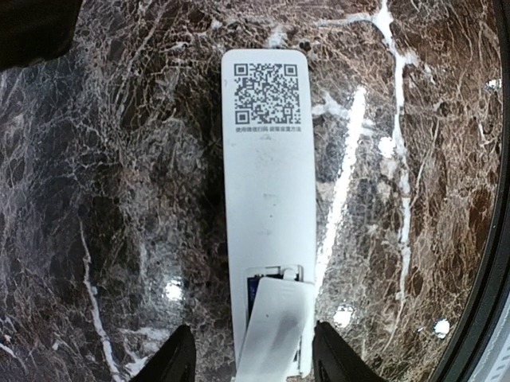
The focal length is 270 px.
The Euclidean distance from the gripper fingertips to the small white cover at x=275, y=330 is 1.5 centimetres.
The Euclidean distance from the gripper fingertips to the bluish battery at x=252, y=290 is 1.9 centimetres.
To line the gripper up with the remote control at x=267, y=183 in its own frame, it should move 0.4 centimetres to the right and 4.8 centimetres up.
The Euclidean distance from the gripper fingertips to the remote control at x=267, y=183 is 5.8 centimetres.
